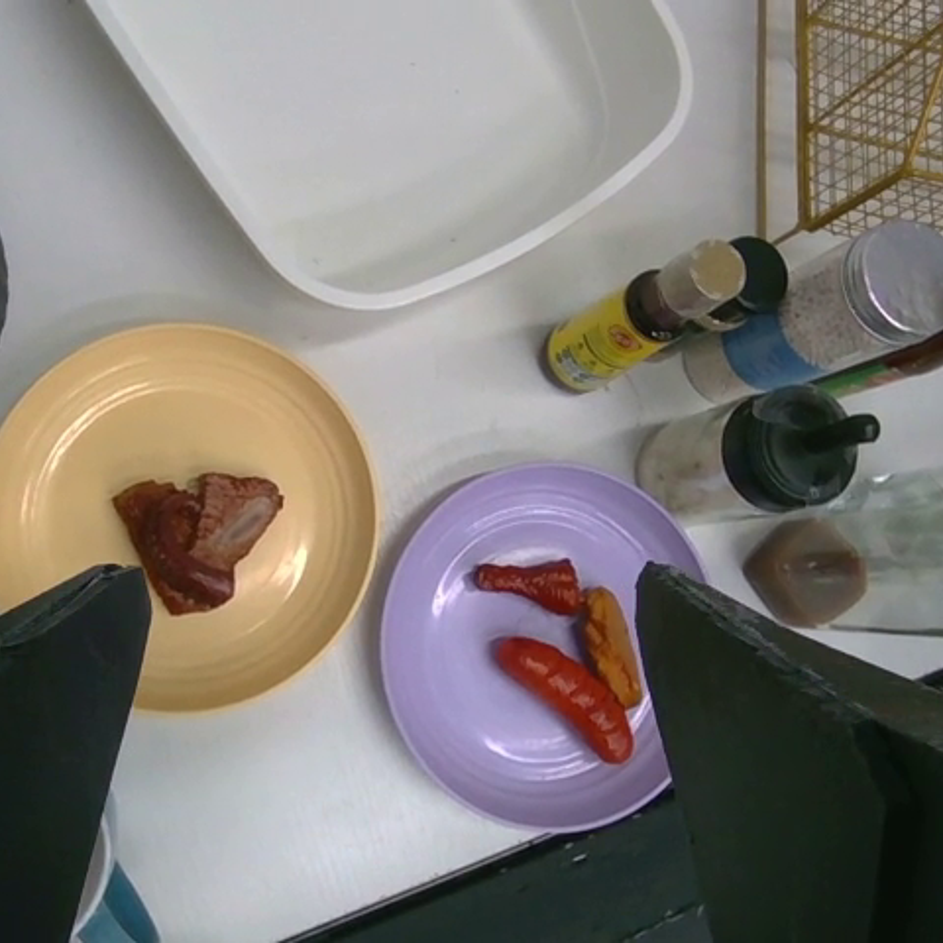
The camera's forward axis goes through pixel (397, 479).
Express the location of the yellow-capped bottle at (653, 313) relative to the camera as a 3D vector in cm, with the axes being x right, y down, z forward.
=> [12.1, -7.9, 40.3]
